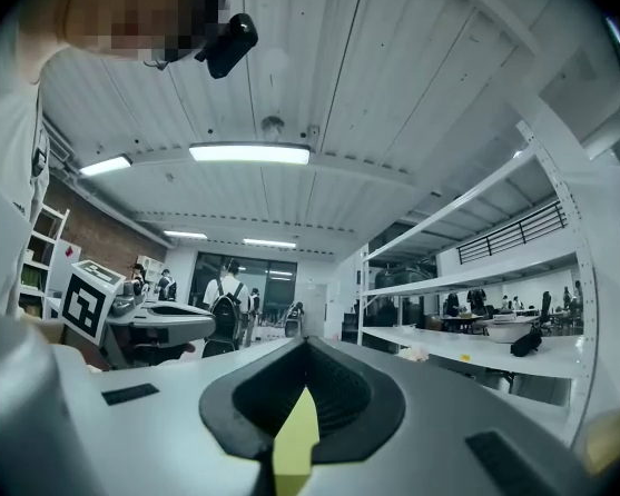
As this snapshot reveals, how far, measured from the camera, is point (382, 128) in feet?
4.738

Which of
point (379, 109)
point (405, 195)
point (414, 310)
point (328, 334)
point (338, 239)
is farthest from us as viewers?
point (414, 310)

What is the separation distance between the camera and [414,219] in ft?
20.624

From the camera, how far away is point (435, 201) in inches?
207.44

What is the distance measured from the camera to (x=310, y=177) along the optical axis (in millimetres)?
2265

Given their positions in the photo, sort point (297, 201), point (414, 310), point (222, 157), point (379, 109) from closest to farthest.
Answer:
point (379, 109) < point (222, 157) < point (297, 201) < point (414, 310)

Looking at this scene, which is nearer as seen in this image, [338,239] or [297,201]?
[297,201]

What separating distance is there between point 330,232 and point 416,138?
2.521 meters

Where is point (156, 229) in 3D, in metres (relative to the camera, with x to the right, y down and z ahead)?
(-4.559, -0.591, 3.950)

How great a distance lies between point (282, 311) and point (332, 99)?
5019 millimetres

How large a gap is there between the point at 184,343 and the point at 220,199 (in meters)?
3.259

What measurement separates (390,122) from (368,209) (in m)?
1.640

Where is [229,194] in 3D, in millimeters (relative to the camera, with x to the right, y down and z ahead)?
(-1394, -955, 2717)

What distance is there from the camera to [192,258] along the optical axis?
15.968ft

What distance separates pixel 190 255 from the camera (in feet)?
16.070

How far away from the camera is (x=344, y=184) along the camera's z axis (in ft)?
7.661

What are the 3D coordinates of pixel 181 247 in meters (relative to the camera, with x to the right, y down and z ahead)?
(-4.355, -0.051, 4.909)

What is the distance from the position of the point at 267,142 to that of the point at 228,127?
0.624 meters

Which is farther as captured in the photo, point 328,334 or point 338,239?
point 328,334

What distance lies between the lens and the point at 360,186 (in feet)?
7.687

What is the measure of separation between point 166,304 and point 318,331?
477.0 centimetres

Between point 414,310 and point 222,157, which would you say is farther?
point 414,310

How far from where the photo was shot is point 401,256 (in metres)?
1.868
